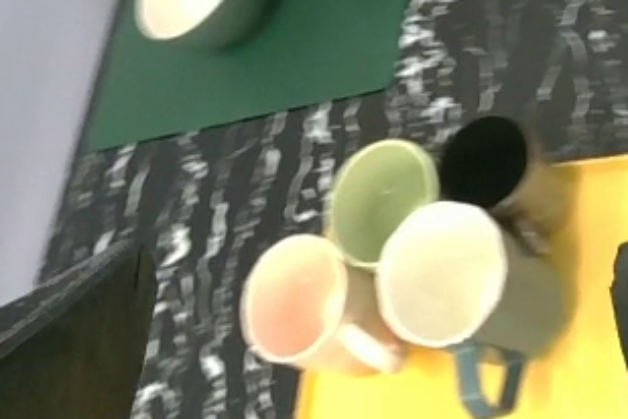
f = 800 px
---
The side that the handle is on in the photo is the right.
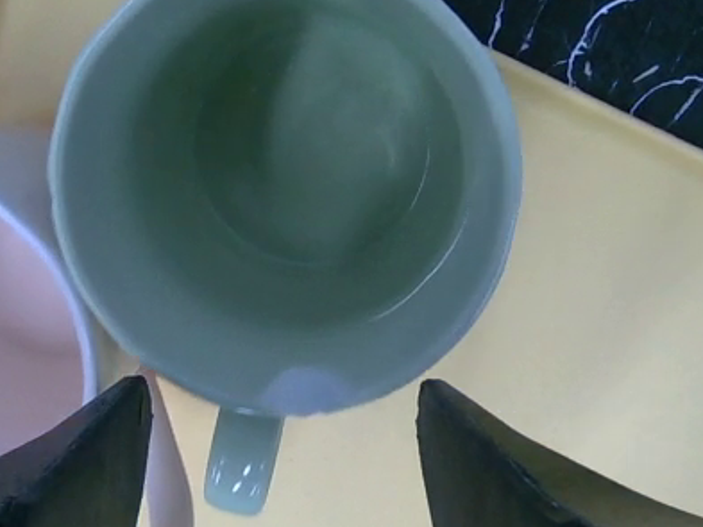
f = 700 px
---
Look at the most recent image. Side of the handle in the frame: left.
